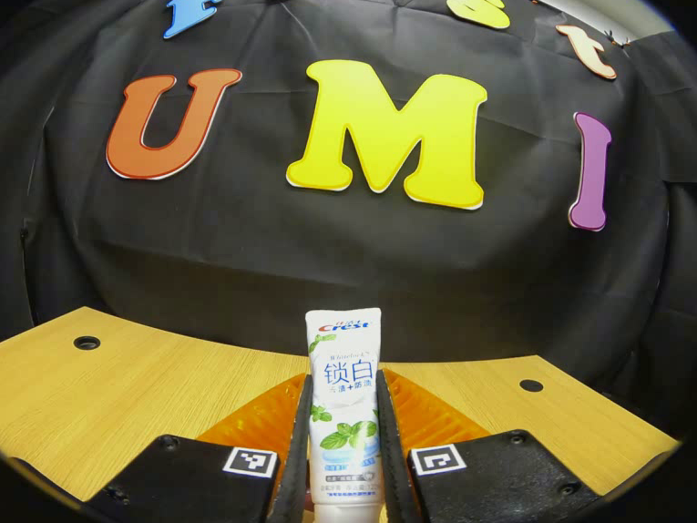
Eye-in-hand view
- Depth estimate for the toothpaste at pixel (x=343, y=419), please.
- About 4 inches
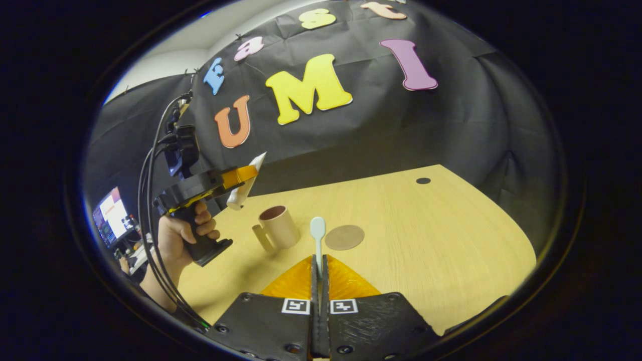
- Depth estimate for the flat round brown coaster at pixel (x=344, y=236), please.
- About 13 inches
